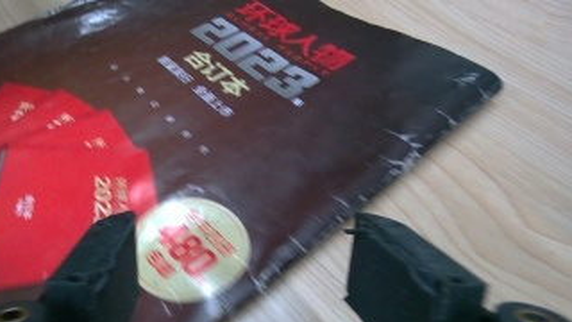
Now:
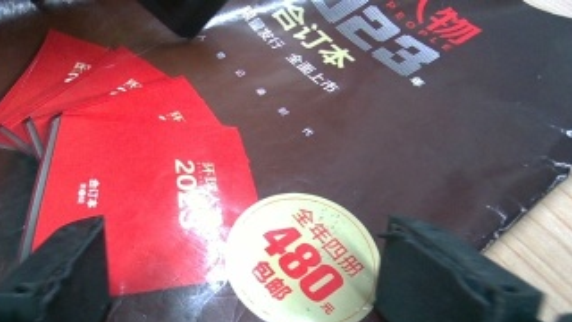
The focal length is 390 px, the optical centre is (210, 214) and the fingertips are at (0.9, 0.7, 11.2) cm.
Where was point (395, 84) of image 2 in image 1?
[280, 106]
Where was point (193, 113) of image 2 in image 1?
[114, 139]
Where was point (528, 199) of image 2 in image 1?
[368, 191]
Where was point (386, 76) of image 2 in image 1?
[273, 100]
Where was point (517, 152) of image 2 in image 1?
[364, 155]
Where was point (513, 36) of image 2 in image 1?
[379, 61]
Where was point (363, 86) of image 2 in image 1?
[254, 109]
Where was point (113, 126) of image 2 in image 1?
[48, 153]
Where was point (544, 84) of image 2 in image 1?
[394, 100]
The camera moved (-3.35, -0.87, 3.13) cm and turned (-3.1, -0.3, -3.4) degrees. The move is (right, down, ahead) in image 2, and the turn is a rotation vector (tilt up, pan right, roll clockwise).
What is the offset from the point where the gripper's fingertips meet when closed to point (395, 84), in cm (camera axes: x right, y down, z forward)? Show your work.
In image 1: (280, 106)
Lens distortion: small
Without the rotation = (280, 106) rotated by (3.1, 0.3, 3.4) degrees = (290, 87)
Disparity in x = 290 - 395 = -105 px
Pixels from centre = 290 - 210 = 80 px
Depth = (focal length × move right - pixels from centre × move ahead) / disparity = (390 × (-3.35) - 80 × 3.13) / (-105) = (-1306.5 - 250.4) / (-105) = -1556.9 / (-105) = 14.8 cm
Right of the camera = (x - centre x) × depth / focal length = (395 - 210) × 14.8 / 390 = 7.0 cm
Down from the camera = (y - centre y) × depth / focal length = (84 - 214) × 14.8 / 390 = -4.9 cm
Offset = (right, down, depth) - fingertips = (7.0, -4.9, 14.8) - (0.9, 0.7, 11.2) = (6.1, -5.6, 3.6) cm
If I closed now, would that point be between the fingertips? no
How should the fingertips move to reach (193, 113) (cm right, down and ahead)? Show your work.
In image 1: (114, 139)
Lens distortion: small
Without the rotation = (114, 139) rotated by (3.1, 0.3, 3.4) degrees = (120, 111)
Disparity in x = 120 - 193 = -73 px
Pixels from centre = 120 - 210 = -90 px
Depth = (focal length × move right - pixels from centre × move ahead) / disparity = (390 × (-3.35) - (-90) × 3.13) / (-73) = (-1306.5 - (-281.7)) / (-73) = -1024.8 / (-73) = 14.0 cm
Right of the camera = (x - centre x) × depth / focal length = (193 - 210) × 14.0 / 390 = -0.6 cm
Down from the camera = (y - centre y) × depth / focal length = (113 - 214) × 14.0 / 390 = -3.6 cm
Offset = (right, down, depth) - fingertips = (-0.6, -3.6, 14.0) - (0.9, 0.7, 11.2) = (-1.5, -4.3, 2.8) cm
If I closed now, would that point be between the fingertips? no
